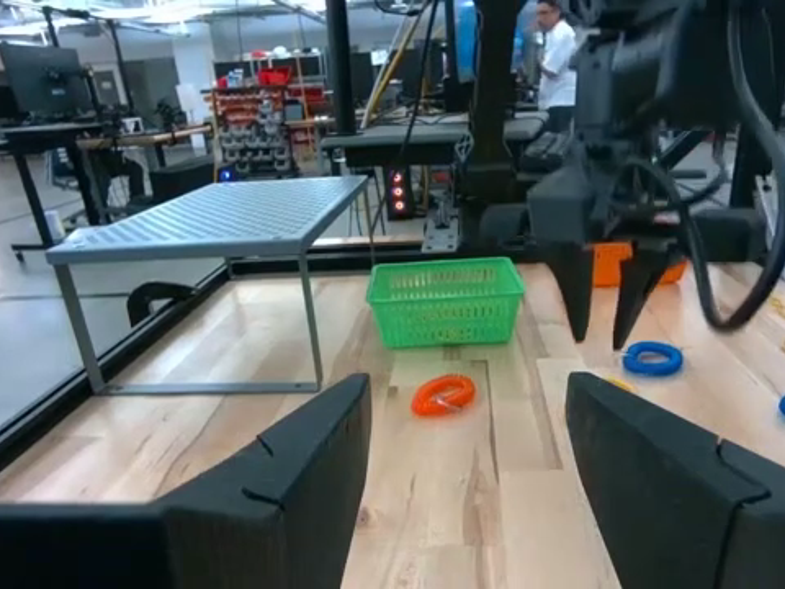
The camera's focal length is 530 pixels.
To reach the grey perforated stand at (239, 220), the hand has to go left.
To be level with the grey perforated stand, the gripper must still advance 377 mm.
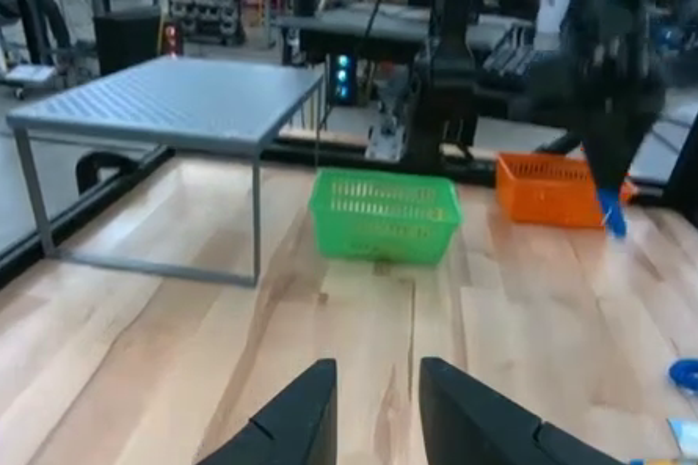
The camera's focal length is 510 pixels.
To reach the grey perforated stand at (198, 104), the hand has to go left.
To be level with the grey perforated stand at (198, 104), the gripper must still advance 407 mm.
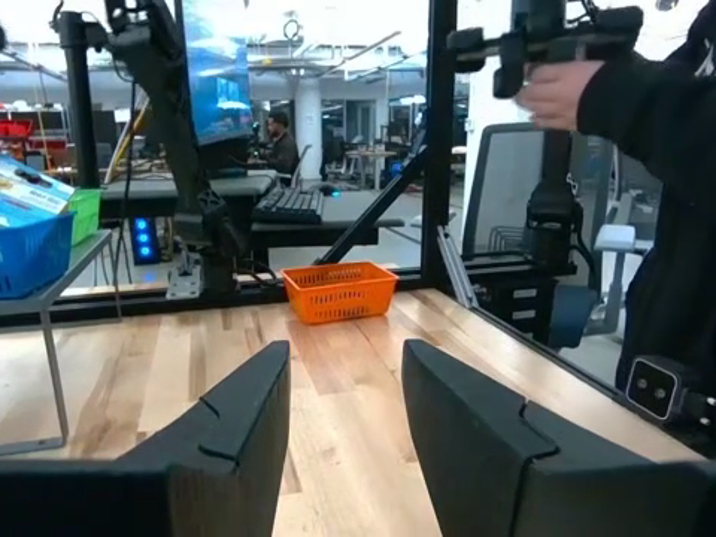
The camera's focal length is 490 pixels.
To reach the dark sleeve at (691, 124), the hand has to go right.
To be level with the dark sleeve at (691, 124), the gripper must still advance 303 mm.
